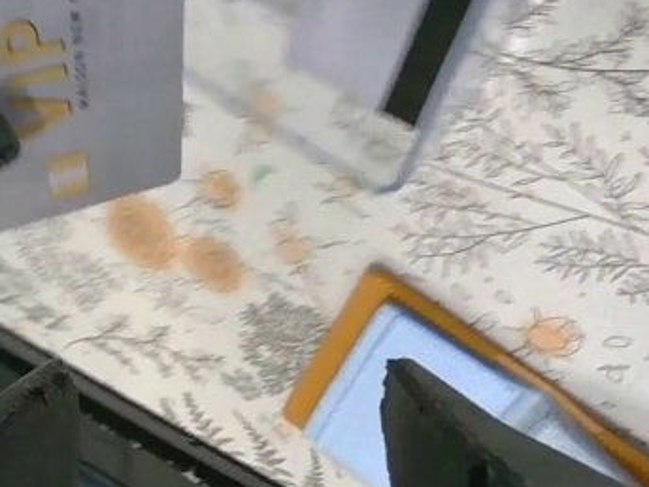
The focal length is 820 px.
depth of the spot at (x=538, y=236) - 0.282 m
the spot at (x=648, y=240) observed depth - 0.266 m
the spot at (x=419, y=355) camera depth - 0.315 m
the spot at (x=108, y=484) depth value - 0.492 m
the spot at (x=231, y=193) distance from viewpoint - 0.334 m
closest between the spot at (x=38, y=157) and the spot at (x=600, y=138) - The spot at (x=38, y=157)
